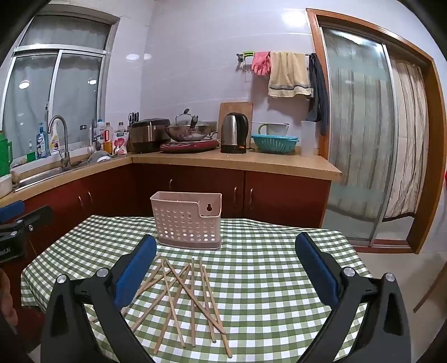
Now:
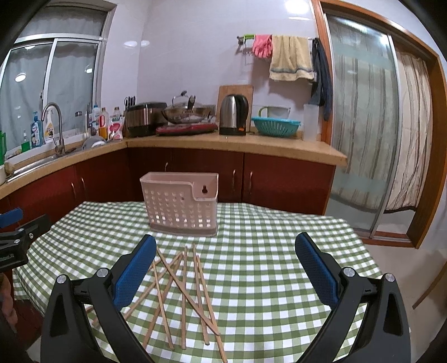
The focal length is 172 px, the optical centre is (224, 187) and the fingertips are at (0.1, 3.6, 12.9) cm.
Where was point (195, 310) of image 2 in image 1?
[203, 313]
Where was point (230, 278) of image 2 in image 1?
[233, 285]
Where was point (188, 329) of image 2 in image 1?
[197, 329]
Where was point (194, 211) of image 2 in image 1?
[200, 227]
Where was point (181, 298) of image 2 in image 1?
[190, 303]
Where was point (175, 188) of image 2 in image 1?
[182, 206]
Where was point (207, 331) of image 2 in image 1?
[214, 330]
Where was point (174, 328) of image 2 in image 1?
[184, 329]
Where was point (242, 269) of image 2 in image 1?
[244, 278]
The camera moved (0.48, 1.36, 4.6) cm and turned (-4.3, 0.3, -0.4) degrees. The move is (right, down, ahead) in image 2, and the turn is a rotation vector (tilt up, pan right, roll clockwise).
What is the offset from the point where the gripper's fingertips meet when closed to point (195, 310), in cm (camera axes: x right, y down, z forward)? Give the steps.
Match in image 1: (203, 313)
Lens distortion: too large to triangulate
Estimated depth ≈ 22.0 cm
Right of the camera ≈ -4.6 cm
Down from the camera ≈ 19.5 cm
Offset = (right, down, depth) − fingertips = (-4.6, 19.5, 22.0) − (0.1, 3.6, 12.9) = (-4.7, 15.9, 9.1) cm
If I closed now, would that point be between the fingertips? no
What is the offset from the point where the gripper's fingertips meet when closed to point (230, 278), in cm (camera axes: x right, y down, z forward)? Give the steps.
Match in image 1: (233, 285)
Lens distortion: too large to triangulate
Estimated depth ≈ 29.7 cm
Right of the camera ≈ 1.2 cm
Down from the camera ≈ 17.3 cm
Offset = (right, down, depth) − fingertips = (1.2, 17.3, 29.7) − (0.1, 3.6, 12.9) = (1.1, 13.7, 16.8) cm
If I closed now, would that point be between the fingertips? no
